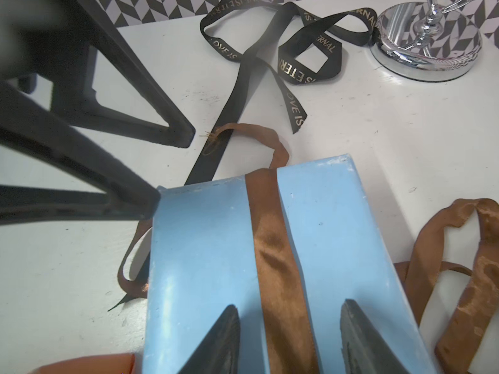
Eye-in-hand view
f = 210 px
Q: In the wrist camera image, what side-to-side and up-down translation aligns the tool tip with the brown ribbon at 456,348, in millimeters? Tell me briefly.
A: 134 millimeters to the right and 84 millimeters down, roughly.
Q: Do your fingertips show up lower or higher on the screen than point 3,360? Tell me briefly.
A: The fingertips are higher in the photo.
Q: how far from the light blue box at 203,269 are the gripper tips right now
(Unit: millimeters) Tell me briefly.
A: It's 50 millimeters.
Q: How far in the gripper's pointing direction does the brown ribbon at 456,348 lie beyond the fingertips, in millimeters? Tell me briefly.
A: Approximately 34 millimeters.
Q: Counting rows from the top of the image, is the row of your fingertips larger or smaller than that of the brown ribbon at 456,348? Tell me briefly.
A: The row number is smaller for the fingertips.
